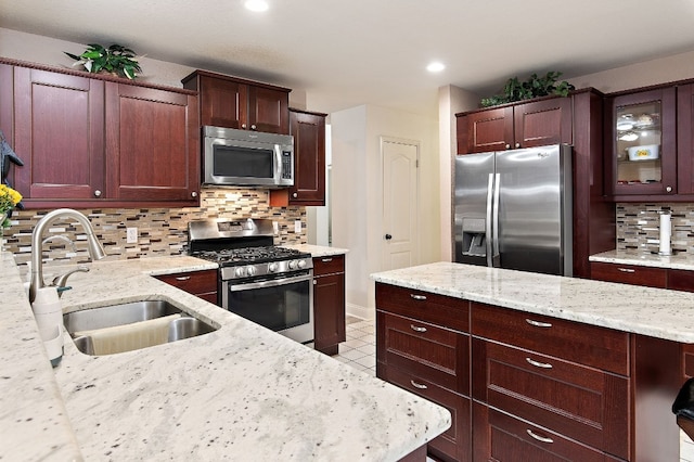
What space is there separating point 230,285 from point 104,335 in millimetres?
1580

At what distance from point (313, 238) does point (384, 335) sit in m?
4.41

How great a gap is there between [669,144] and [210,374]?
3.78 meters

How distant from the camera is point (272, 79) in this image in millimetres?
4035

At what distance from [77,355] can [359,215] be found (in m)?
4.06

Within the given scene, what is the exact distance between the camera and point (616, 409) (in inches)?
60.4

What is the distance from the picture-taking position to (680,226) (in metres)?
3.56

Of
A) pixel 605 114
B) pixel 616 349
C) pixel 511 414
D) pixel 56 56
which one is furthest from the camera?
pixel 605 114

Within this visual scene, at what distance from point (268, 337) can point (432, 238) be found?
473 cm

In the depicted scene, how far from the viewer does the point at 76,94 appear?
2807 millimetres

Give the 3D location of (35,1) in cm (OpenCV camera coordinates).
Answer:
(-178, -131, 246)

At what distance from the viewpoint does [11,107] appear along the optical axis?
8.48 ft

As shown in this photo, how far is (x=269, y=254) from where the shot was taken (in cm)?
355

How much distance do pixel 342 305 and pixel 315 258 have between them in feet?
1.76

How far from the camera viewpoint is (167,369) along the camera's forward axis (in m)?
1.05

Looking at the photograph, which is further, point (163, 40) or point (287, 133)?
point (287, 133)

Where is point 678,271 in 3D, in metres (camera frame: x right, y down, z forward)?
(2.34, 0.29, 3.05)

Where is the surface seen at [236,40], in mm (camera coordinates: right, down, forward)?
(-792, -1370, 3109)

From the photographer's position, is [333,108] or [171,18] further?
[333,108]

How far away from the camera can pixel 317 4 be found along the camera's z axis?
258 centimetres

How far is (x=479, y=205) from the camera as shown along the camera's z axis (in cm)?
389

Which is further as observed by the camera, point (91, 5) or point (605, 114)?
point (605, 114)

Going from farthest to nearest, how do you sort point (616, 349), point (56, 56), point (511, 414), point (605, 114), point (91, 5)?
point (605, 114)
point (56, 56)
point (91, 5)
point (511, 414)
point (616, 349)
